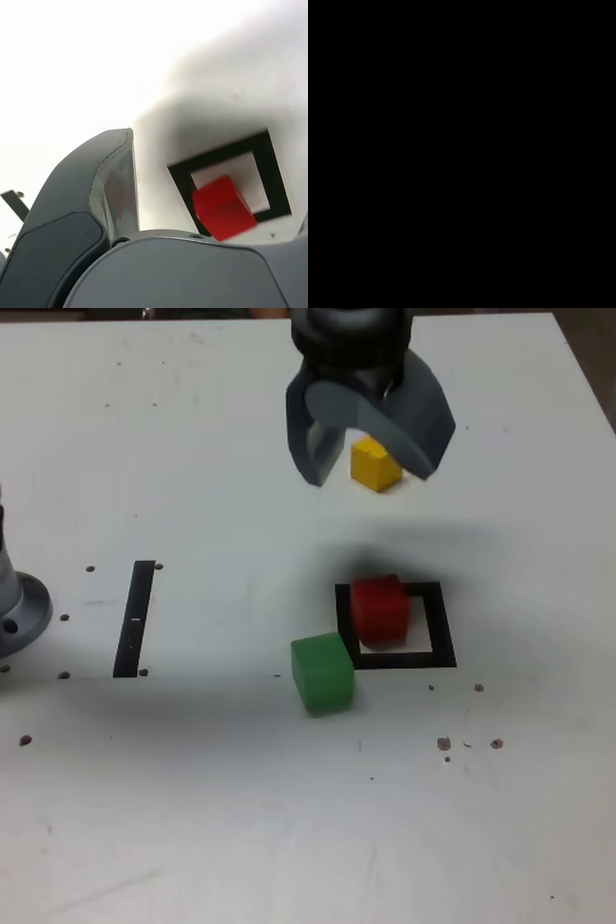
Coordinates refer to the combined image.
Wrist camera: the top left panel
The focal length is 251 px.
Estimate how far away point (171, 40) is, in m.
0.199
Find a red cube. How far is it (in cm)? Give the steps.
Position in the image: (223, 206)
Edge pixels: (206, 184), (236, 235)
Apparent size = √((236 − 206)² + (235 − 184)²) = 59 px
Real size ≈ 5.4 cm
Distance from the camera = focal length × real size / apparent size = 251 × 5.4 / 59 = 23.0 cm
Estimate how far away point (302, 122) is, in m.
0.217
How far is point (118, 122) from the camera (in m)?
0.235
